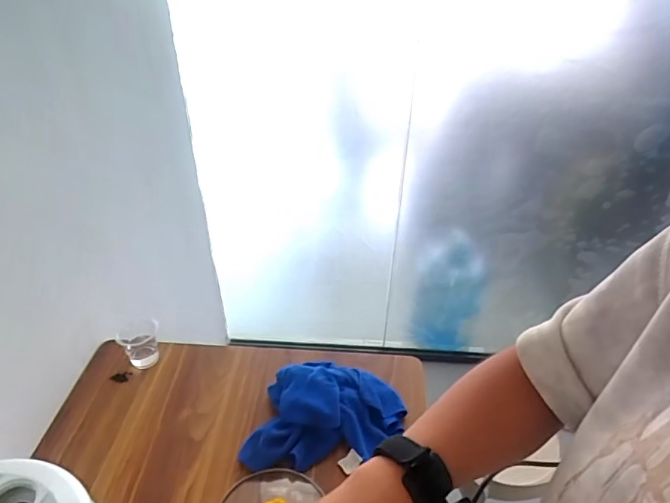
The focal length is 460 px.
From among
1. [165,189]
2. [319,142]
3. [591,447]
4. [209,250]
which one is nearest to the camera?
[591,447]

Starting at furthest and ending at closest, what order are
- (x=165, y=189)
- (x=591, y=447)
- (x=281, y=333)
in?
(x=281, y=333), (x=165, y=189), (x=591, y=447)

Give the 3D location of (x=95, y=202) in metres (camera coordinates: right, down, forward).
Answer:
(-0.715, -0.145, 1.370)

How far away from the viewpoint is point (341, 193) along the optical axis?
4.665 ft

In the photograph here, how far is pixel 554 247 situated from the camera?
1.487m

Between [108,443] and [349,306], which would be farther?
[349,306]

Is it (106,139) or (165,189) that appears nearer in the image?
(106,139)

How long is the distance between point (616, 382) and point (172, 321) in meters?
1.667

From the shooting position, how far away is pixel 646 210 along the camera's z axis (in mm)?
1370

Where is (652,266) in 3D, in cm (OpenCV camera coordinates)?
(19.9, 1.0, 28.8)

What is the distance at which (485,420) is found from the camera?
0.379m

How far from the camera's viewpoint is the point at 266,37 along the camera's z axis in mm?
868

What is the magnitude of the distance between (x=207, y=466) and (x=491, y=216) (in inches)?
44.73

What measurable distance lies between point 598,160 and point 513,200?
0.253m

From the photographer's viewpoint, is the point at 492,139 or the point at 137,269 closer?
the point at 492,139

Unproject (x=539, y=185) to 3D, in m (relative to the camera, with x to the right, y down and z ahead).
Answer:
(0.622, -0.200, 1.394)

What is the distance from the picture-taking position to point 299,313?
1.802 metres

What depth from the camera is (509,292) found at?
5.282 feet

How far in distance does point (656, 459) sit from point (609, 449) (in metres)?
0.054

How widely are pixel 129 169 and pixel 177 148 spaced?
0.156 m

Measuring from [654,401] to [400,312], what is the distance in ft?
4.798

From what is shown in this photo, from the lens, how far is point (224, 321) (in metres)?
1.820

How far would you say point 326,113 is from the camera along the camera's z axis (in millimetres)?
1065
